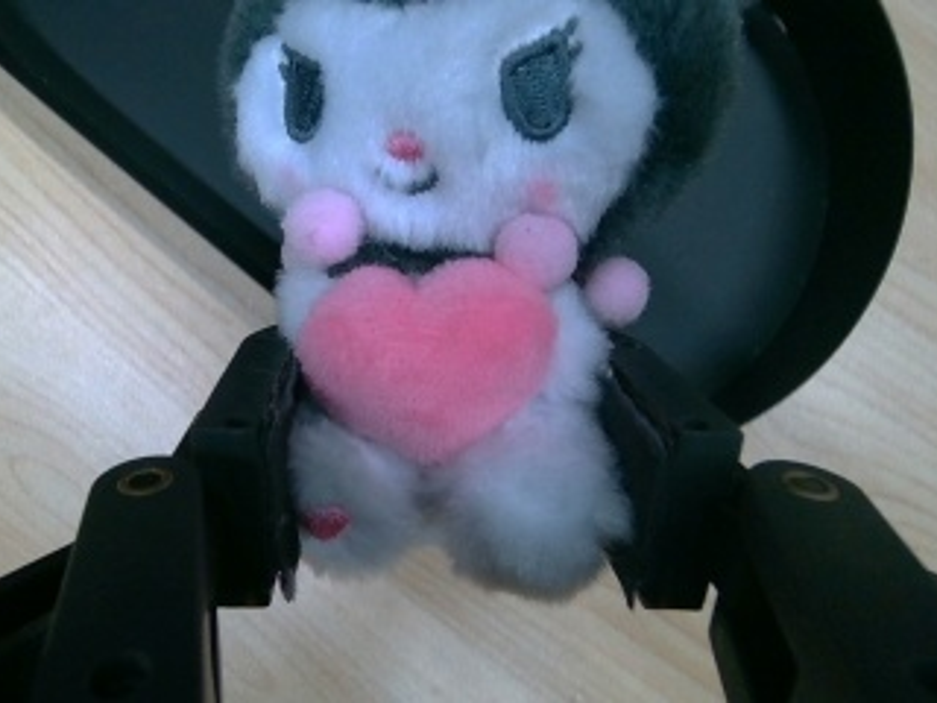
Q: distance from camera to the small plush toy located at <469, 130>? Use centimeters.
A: roughly 6.5 cm
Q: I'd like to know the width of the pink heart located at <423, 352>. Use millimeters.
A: roughly 23 mm
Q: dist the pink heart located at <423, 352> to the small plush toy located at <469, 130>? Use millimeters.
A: roughly 23 mm
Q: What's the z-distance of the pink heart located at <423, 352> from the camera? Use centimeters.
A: roughly 6.4 cm
